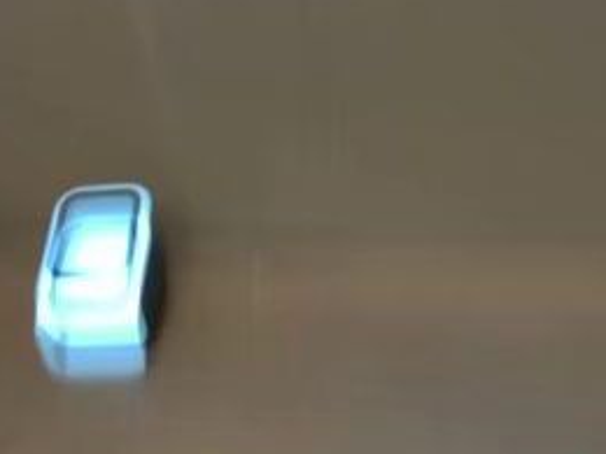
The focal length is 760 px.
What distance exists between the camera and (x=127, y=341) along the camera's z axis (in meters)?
0.62

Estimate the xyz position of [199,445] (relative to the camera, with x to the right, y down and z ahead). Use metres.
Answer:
(-0.077, 0.164, 0.558)

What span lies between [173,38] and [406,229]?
257mm

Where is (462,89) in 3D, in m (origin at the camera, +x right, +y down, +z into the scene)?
(0.124, -0.105, 0.590)

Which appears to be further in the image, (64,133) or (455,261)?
(64,133)

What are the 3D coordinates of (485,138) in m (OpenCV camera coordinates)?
(0.148, -0.071, 0.611)

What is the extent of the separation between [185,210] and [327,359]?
229 millimetres

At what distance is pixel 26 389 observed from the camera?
63.3cm

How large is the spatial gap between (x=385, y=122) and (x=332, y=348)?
0.19 metres

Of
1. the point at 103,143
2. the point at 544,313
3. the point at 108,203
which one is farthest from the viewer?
the point at 103,143

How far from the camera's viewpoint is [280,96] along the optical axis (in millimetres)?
636

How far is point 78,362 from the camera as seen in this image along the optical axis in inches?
25.45

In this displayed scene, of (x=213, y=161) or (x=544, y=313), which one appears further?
(x=213, y=161)

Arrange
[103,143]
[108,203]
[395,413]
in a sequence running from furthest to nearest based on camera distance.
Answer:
[103,143], [108,203], [395,413]

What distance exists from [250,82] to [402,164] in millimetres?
143

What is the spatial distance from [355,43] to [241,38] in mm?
91

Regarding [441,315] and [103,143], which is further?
[103,143]

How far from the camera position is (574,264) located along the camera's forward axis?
644mm

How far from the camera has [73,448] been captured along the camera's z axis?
0.58 metres

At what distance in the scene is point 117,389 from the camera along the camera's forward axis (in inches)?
24.23

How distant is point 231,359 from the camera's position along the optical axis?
0.62 m

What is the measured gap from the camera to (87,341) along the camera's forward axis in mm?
631

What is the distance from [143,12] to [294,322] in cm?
27.8
